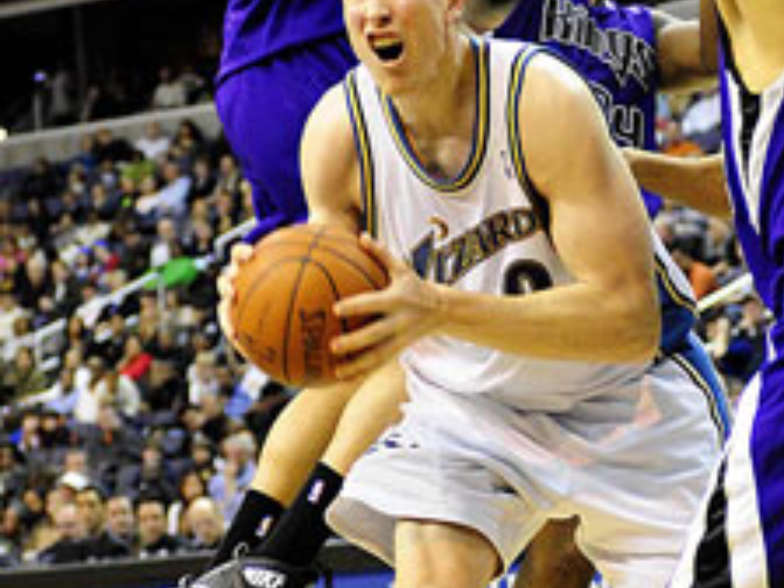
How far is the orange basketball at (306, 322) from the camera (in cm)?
373.7
